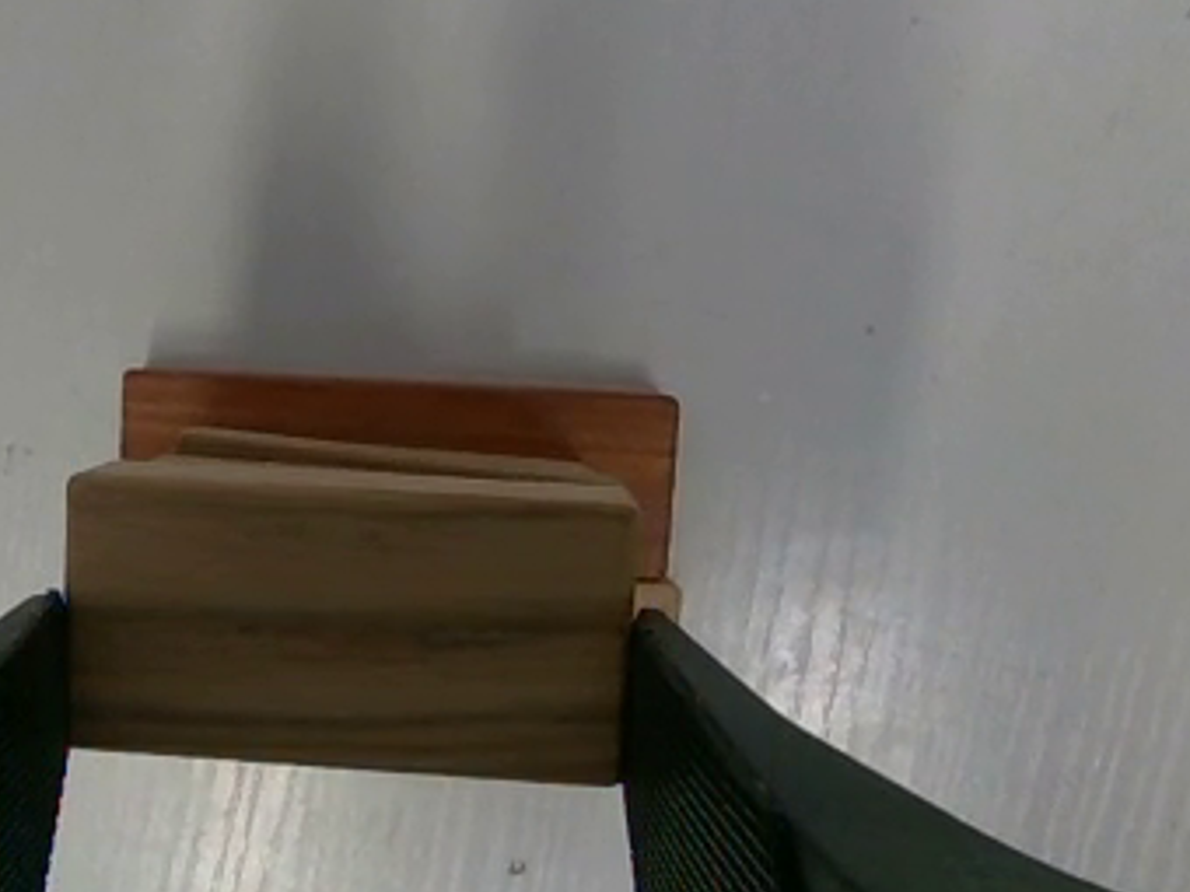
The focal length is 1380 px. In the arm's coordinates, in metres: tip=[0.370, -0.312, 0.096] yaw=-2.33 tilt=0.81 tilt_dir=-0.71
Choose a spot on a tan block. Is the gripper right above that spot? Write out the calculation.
Tan block: pixel (348, 617)
Spot straight below the gripper: (346, 629)
Gap right in the picture ≈ 0.001 m
Gap up in the picture ≈ 0.003 m
Picture right, in the arm's axes = (cos(yaw), sin(yaw)) = (cos(-2.33), sin(-2.33)) = (-0.688, -0.725)
Picture up, in the arm's axes = (-sin(yaw), cos(yaw)) = (0.725, -0.688)
Move = gap right * picture right + gap up * picture up = 0.001 * (-0.688, -0.725) + 0.003 * (0.725, -0.688) = (0.001, -0.003) m
Target = tip + move = (0.370, -0.312) + (0.001, -0.003) = (0.371, -0.315) m
Length of the move = sqrt(0.001^2 + (-0.003)^2) = 0.003 m
Lined up (within 0.02 m)? 0.003 < 0.02, so yes
